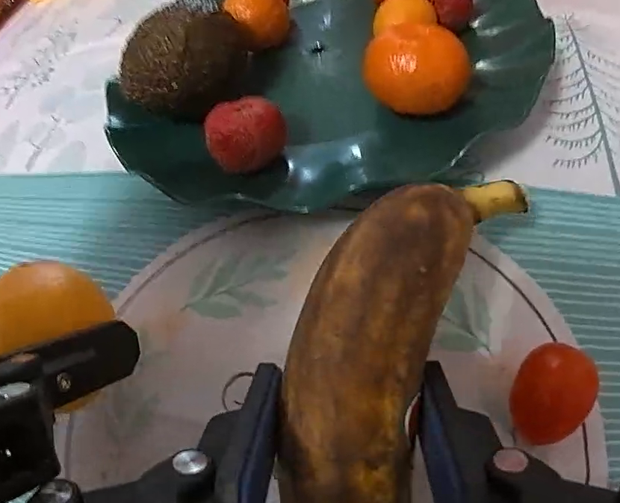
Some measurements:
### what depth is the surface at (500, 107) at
16.8cm

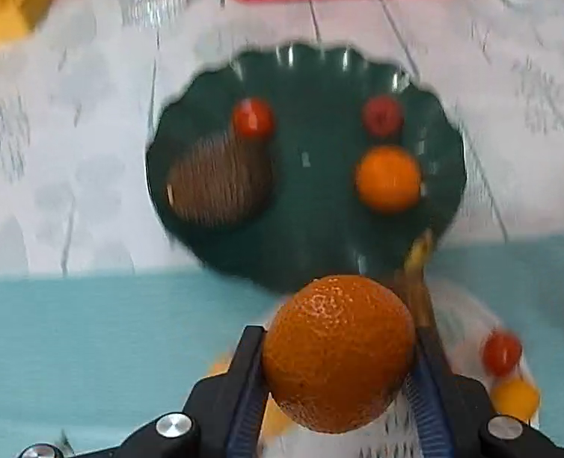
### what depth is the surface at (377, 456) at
25.0cm

